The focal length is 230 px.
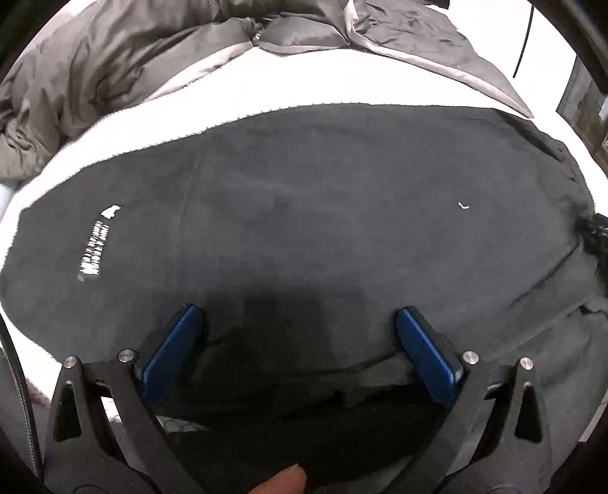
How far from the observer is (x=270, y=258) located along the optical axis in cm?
12.5

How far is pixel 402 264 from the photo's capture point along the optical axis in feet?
0.396

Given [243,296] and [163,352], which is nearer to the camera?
[163,352]

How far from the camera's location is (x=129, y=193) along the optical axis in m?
0.156

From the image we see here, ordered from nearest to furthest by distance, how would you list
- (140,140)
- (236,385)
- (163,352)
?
(163,352)
(236,385)
(140,140)

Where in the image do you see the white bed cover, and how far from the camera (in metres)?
(288, 83), 0.249 metres

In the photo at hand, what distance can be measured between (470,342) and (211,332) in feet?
0.461

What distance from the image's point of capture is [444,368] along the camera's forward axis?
0.198ft

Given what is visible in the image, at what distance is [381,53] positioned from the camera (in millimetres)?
337

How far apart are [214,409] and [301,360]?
0.167 feet

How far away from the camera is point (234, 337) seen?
0.351 feet

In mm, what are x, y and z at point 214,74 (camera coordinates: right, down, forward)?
(-135, -277, 290)

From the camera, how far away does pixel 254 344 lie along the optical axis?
4.15 inches

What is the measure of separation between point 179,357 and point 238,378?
0.032m

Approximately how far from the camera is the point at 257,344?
0.105 meters

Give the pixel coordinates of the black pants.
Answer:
(323, 212)

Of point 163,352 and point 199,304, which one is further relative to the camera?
point 199,304

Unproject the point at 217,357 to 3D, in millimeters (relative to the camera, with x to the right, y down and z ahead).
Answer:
(-39, 56, 102)

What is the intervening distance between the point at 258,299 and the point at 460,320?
0.371 ft
